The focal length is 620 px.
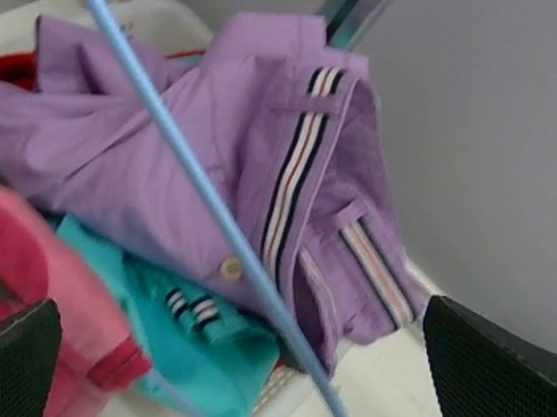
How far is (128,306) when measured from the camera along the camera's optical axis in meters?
0.343

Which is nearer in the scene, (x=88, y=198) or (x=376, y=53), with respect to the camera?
(x=88, y=198)

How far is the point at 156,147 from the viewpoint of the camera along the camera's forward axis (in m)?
0.375

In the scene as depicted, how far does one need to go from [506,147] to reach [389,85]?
0.132 m

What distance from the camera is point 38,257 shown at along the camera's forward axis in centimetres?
21.8

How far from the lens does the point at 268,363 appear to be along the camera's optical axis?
16.85 inches

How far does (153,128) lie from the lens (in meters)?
0.374

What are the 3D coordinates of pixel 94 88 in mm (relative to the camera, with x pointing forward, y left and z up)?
(405, 121, 78)

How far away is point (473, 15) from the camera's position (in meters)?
0.566

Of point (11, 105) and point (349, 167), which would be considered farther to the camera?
point (349, 167)

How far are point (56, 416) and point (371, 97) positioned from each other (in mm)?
271

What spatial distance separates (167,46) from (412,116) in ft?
0.848

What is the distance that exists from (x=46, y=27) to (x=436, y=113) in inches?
15.56

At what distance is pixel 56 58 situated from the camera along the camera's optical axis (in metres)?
0.390

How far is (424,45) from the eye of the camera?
60.7 cm

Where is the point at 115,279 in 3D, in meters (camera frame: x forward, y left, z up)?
(0.349, 0.093, -0.041)

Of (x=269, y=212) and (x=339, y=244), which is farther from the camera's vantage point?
(x=339, y=244)
